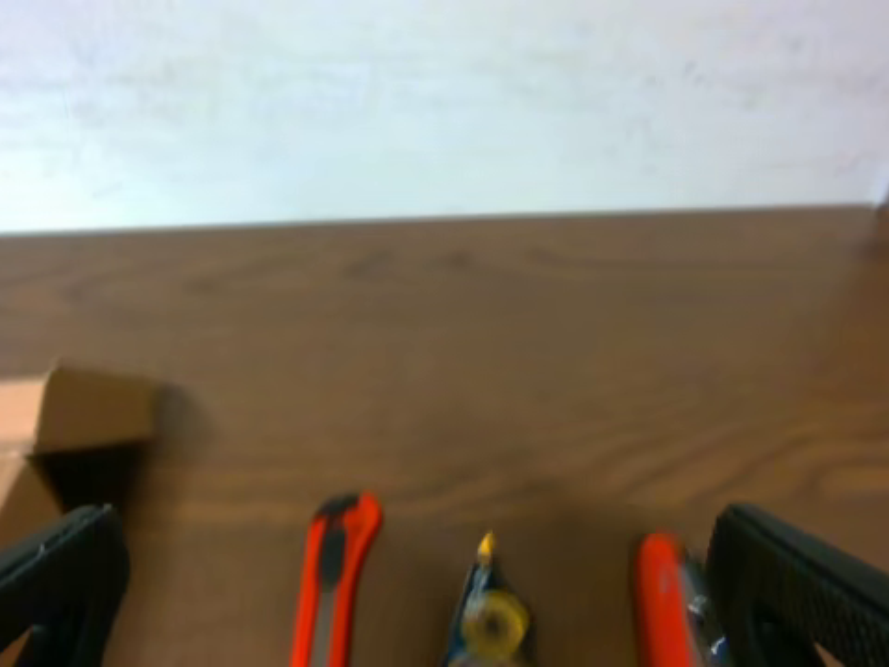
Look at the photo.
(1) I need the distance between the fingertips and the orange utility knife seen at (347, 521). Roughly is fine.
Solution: I estimate 243 mm.
